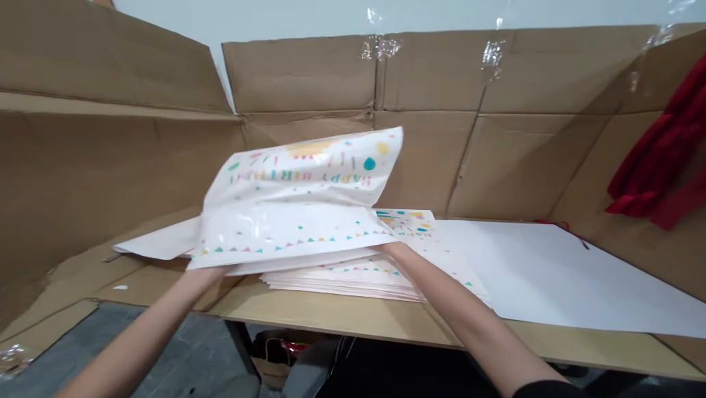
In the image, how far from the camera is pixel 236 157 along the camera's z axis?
1.682 feet

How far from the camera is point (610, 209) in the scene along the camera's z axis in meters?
0.53

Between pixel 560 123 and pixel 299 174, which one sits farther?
pixel 560 123

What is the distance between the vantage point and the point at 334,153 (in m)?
0.46

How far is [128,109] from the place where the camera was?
51.2 centimetres

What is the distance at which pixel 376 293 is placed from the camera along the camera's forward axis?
36.1 cm

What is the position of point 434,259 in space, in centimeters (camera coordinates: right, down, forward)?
(18.5, 18.2, 46.9)

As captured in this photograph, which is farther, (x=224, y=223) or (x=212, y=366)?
(x=212, y=366)

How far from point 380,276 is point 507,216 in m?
0.67

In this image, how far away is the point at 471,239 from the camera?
1.921 feet

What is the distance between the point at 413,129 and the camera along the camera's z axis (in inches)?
27.90

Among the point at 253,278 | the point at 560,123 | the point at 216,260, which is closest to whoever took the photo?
the point at 216,260

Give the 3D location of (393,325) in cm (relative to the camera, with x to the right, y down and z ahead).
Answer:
(6.5, 26.2, 30.9)

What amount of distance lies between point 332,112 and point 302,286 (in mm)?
667

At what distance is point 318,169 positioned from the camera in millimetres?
458

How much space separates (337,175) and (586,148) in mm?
761

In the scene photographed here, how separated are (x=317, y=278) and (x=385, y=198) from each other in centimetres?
54.5

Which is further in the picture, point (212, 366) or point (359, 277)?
point (212, 366)

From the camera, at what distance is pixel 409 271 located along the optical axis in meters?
0.34

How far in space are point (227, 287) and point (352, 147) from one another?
44.2 centimetres

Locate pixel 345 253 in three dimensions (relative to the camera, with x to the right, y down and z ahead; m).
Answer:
(-0.015, 0.147, 0.420)

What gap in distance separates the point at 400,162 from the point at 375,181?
31.3 centimetres

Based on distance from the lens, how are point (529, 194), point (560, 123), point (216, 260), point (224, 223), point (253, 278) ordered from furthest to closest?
point (529, 194) > point (560, 123) > point (253, 278) > point (224, 223) > point (216, 260)
